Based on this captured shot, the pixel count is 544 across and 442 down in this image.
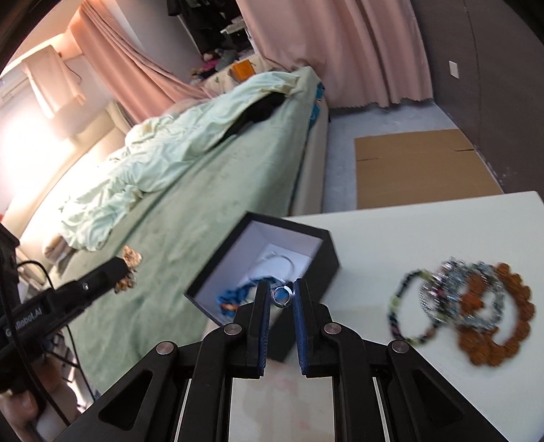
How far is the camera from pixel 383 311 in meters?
0.164

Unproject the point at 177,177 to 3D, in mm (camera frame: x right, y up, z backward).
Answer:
(-280, 130, -606)

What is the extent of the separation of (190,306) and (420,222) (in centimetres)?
29.7

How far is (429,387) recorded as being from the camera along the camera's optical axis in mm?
40

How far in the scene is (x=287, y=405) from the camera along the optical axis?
5.48 inches

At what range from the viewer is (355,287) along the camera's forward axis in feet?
0.628

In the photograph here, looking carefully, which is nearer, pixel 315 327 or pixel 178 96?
pixel 315 327

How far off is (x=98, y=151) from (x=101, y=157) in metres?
0.079

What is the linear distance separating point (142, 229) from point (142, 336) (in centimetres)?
30.5

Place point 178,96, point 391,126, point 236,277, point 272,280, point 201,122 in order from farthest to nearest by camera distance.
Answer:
1. point 178,96
2. point 391,126
3. point 201,122
4. point 236,277
5. point 272,280

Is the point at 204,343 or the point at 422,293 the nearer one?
the point at 204,343

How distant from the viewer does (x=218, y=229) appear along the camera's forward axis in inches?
13.75

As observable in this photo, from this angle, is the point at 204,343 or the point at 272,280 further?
the point at 272,280

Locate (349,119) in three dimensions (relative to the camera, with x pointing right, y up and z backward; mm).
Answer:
(527, 703, -1353)

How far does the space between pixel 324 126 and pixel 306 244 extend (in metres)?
1.035

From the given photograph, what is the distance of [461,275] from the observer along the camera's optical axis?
0.135 metres

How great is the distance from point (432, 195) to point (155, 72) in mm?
2056

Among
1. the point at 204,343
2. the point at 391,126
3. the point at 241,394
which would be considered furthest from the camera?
the point at 391,126

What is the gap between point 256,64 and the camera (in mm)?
1148

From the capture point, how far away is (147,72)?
1.341m

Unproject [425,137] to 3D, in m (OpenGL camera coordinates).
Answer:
(0.806, 0.457, -0.912)

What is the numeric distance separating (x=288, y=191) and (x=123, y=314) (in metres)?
0.425

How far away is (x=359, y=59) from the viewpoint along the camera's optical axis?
1045 mm
